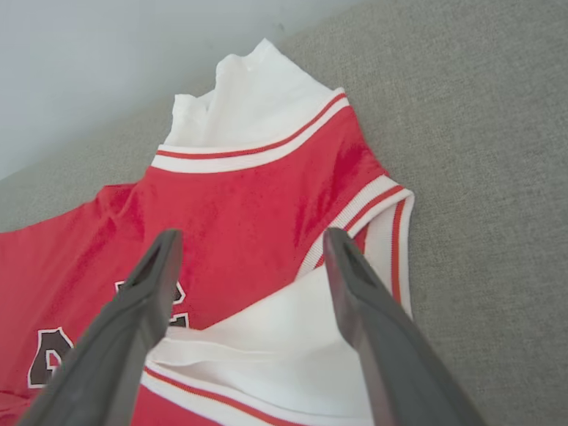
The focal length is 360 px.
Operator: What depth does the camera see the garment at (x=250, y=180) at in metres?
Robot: 0.223 metres
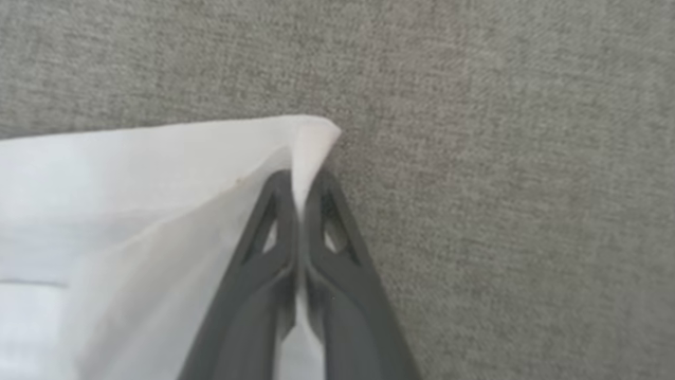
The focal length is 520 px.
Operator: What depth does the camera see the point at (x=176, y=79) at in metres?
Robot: 0.098 metres
